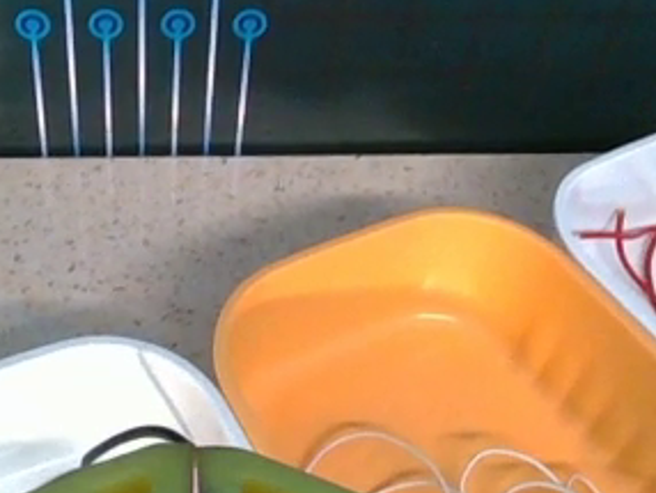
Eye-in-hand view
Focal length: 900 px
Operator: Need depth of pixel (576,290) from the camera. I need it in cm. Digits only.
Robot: 39.5
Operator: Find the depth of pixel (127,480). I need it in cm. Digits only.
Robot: 8.2
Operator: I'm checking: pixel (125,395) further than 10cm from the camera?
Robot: Yes
